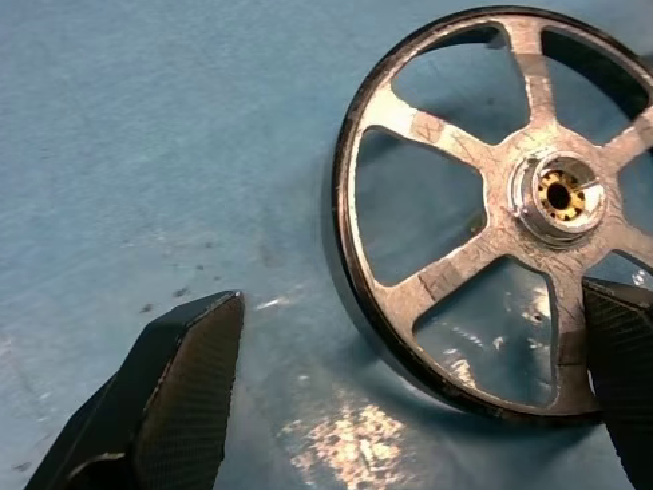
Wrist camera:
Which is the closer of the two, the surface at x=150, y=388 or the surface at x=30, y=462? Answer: surface at x=150, y=388
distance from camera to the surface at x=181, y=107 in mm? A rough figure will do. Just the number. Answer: 132
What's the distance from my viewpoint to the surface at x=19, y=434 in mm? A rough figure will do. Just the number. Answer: 100
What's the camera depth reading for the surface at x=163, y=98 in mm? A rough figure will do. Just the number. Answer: 133
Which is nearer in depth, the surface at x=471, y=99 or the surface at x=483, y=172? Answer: surface at x=483, y=172
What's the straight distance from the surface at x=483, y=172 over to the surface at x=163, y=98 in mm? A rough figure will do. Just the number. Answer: 81
